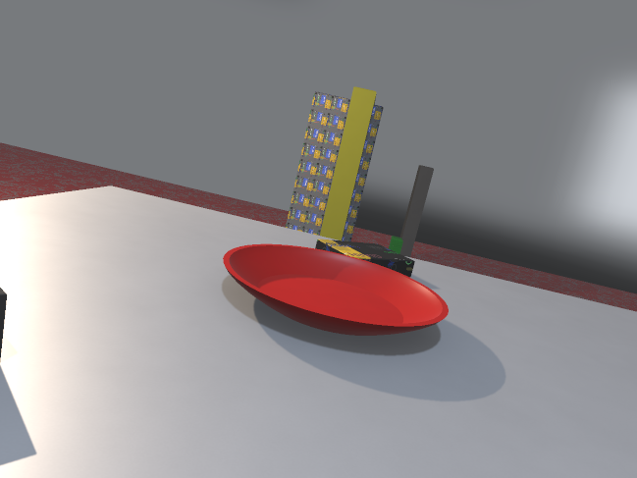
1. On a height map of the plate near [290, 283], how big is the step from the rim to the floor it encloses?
approx. 0.6 inches
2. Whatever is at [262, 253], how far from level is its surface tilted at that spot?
approx. 40°
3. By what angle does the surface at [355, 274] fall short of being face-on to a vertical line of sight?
approx. 33°
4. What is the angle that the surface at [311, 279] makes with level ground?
approx. 2°
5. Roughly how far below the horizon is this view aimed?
approx. 11°
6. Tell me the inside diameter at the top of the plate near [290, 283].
approx. 5.4 inches
